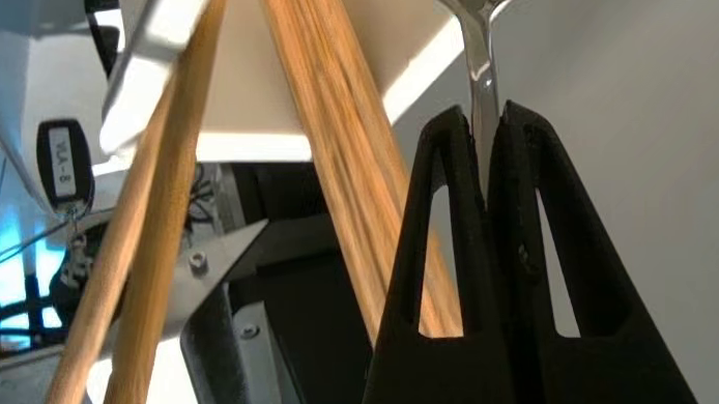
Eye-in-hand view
depth at pixel (339, 130) - 191 mm
pixel (243, 227) z distance from camera - 438 mm
Euclidean distance pixel (243, 227) to pixel (67, 137) - 120 mm
estimated depth of pixel (67, 137) - 432 mm
nearest to cam (pixel (261, 197)|pixel (317, 83)) - Pixel (317, 83)
pixel (291, 30) observed depth - 189 mm
